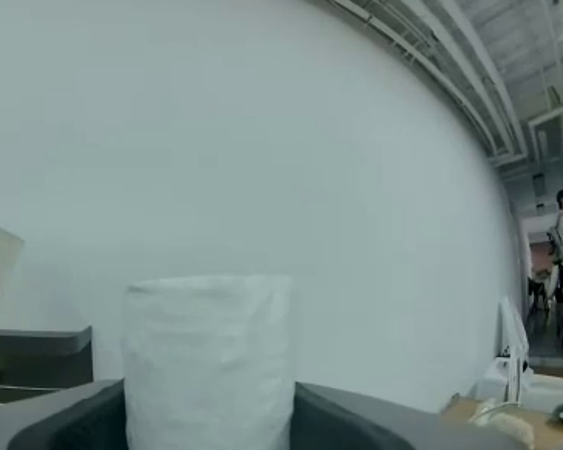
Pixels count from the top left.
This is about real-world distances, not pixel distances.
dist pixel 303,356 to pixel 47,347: 43.5 cm
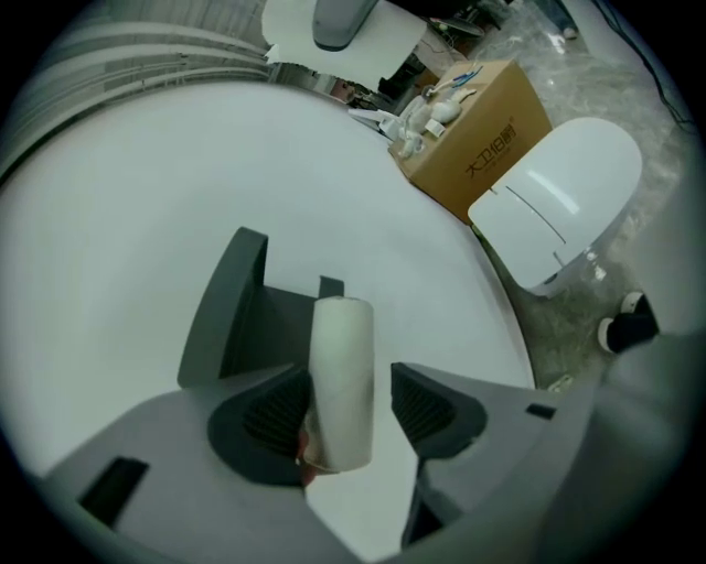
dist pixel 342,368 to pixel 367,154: 95.2 cm
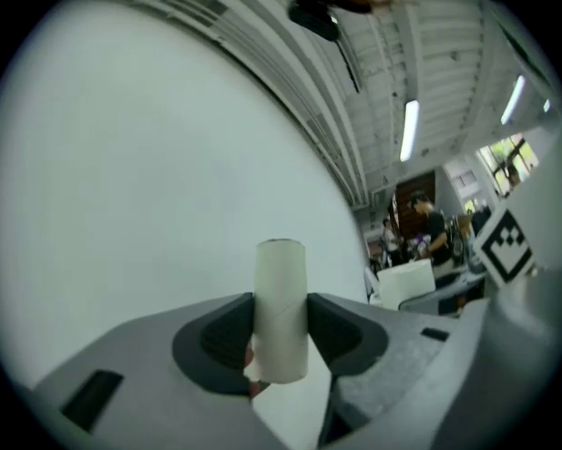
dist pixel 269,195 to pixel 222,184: 17.7 cm
